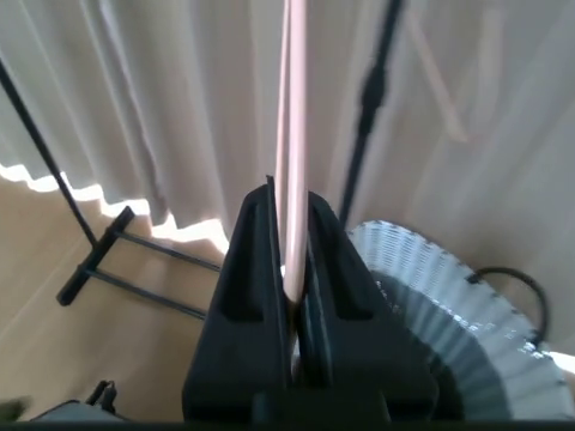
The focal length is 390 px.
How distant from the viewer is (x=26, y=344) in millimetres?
990

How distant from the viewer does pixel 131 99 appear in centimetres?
87.8

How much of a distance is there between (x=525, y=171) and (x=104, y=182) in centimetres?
103.0

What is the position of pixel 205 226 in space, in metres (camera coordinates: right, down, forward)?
(-0.255, 0.036, 1.189)

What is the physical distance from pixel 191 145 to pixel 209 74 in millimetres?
213

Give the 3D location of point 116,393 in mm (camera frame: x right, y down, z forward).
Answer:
(-427, 445, 933)

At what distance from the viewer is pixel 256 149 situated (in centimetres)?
87.6

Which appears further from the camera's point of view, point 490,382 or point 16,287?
point 16,287

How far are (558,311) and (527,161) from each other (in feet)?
1.686

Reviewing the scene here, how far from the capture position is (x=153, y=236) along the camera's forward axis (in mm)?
1201

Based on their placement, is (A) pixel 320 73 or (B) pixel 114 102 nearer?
(A) pixel 320 73

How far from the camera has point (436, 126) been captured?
72.5 cm

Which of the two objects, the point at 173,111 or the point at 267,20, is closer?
the point at 267,20

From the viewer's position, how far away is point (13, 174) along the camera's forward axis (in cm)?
129.8

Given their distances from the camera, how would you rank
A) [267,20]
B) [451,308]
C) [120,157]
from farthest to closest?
[120,157] > [451,308] > [267,20]

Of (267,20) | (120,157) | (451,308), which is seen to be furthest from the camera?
(120,157)

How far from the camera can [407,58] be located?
2.113 feet

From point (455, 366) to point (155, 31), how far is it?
0.914m

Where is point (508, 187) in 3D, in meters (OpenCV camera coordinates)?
(0.428, -0.055, 0.790)

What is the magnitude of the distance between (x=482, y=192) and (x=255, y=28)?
54.4 centimetres

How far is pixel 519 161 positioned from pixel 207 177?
697 mm

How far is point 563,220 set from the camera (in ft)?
2.691

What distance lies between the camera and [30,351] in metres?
0.981
